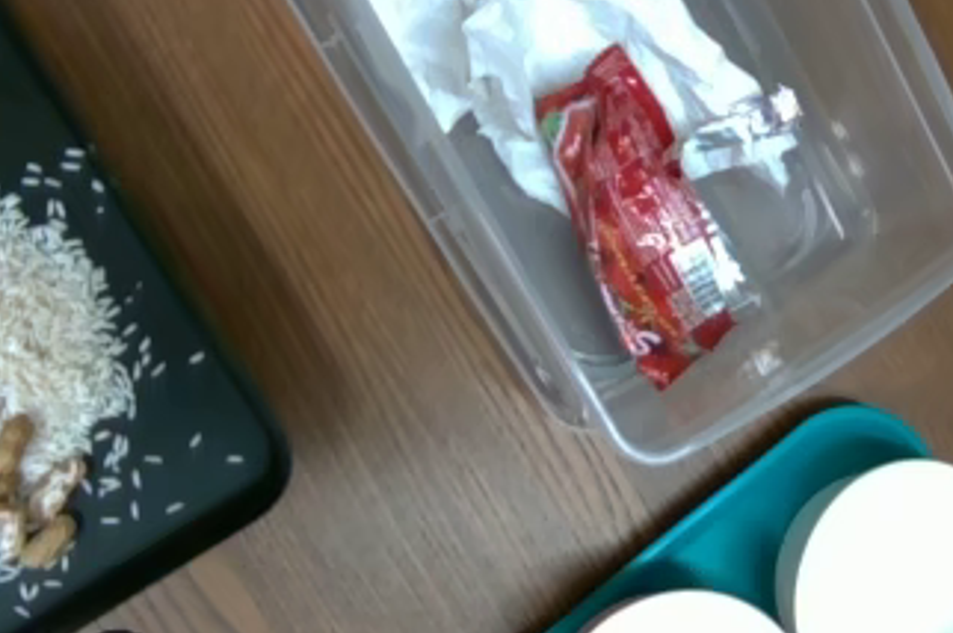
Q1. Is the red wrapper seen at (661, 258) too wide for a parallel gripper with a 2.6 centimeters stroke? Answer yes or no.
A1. yes

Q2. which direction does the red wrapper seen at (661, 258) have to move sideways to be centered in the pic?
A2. left

